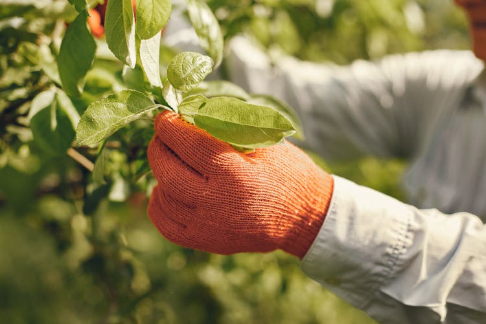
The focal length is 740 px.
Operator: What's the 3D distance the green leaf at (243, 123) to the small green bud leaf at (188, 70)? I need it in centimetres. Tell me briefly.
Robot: About 5.1 centimetres.
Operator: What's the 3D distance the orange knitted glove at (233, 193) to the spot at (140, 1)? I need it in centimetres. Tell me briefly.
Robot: About 15.7 centimetres.
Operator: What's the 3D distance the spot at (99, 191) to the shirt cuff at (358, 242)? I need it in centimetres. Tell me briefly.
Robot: About 22.0 centimetres.
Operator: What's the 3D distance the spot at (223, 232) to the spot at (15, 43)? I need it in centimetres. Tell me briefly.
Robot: About 23.2 centimetres.
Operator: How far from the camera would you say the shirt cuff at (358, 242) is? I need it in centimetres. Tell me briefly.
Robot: The camera is 61.7 centimetres from the shirt cuff at (358, 242).
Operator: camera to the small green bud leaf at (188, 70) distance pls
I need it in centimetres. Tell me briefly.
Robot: Roughly 49.4 centimetres from the viewpoint.
